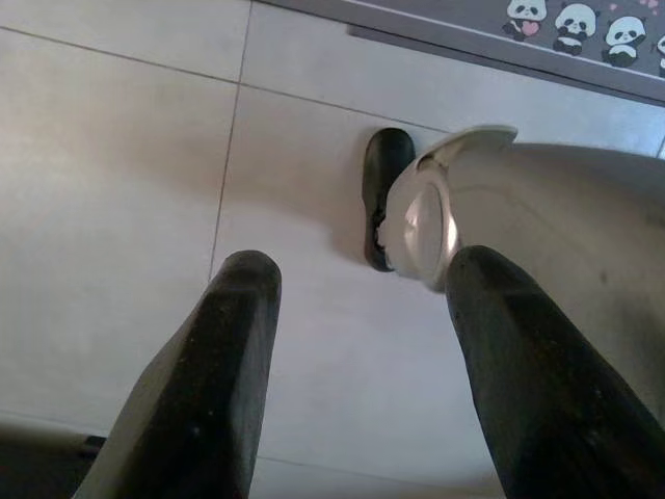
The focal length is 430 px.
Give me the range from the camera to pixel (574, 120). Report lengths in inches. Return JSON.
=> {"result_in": 23}
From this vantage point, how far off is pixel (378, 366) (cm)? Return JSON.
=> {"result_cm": 67}
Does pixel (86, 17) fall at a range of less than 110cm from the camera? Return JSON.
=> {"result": true}
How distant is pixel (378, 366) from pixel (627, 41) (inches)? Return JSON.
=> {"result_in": 22}
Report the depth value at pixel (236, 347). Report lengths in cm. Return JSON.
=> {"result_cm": 6}
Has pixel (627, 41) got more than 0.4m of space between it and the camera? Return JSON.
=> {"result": true}
